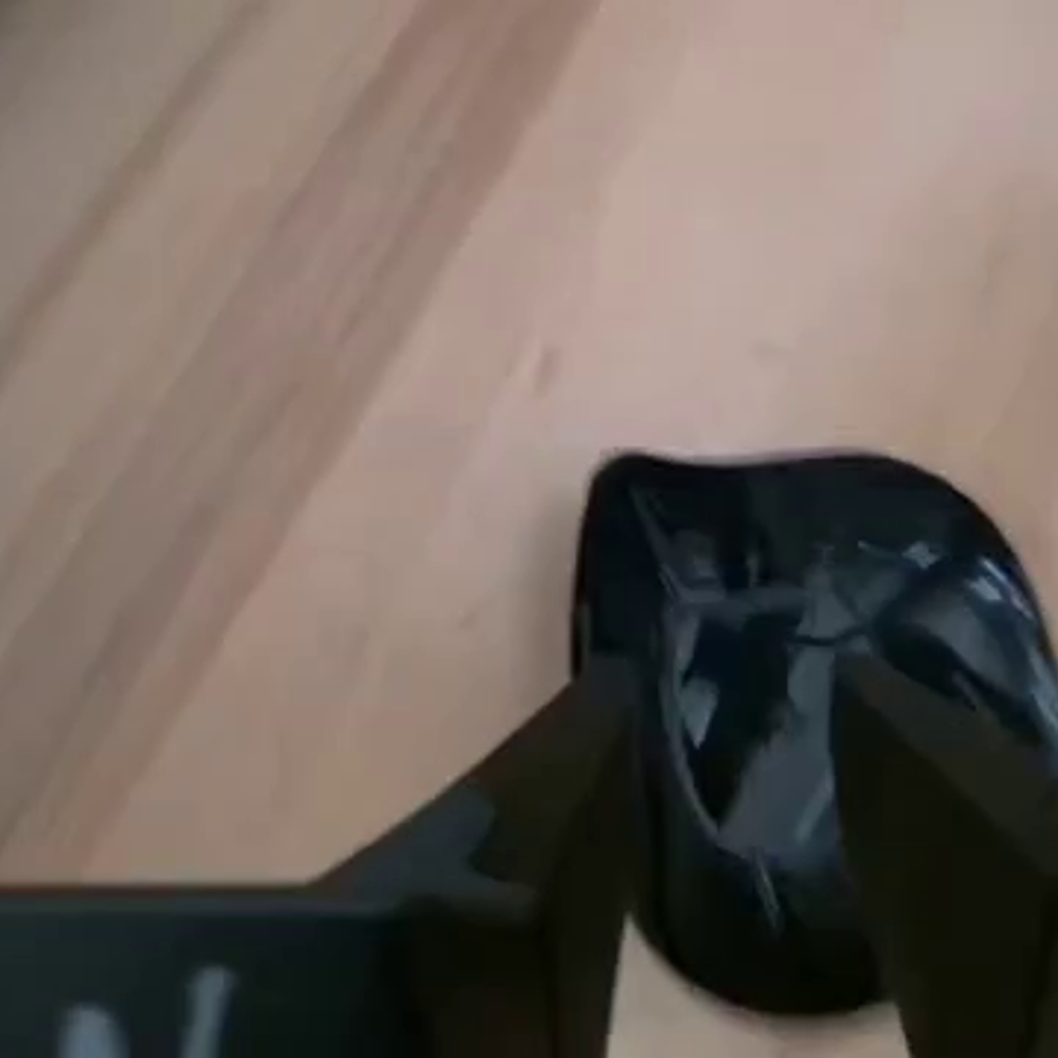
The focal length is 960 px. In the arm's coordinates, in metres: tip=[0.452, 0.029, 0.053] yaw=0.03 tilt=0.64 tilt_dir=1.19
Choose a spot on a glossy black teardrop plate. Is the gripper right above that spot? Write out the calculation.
Glossy black teardrop plate: pixel (774, 562)
Where the gripper would land: (668, 717)
Gap right in the picture ≈ 0.015 m
Gap up in the picture ≈ 0.023 m
Picture right, in the arm's axes = (cos(yaw), sin(yaw)) = (cos(0.03), sin(0.03)) = (1.000, 0.030)
Picture up, in the arm's axes = (-sin(yaw), cos(yaw)) = (-0.030, 1.000)
Move = gap right × picture right + gap up × picture up = 0.015 × (1.000, 0.030) + 0.023 × (-0.030, 1.000) = (0.014, 0.023) m
Goal = tip + move = (0.452, 0.029) + (0.014, 0.023) = (0.466, 0.052) m
Distance to move = √(0.014² + 0.023²) = 0.027 m
Lined up (within 0.02 m)? 0.027 ≥ 0.02, so no
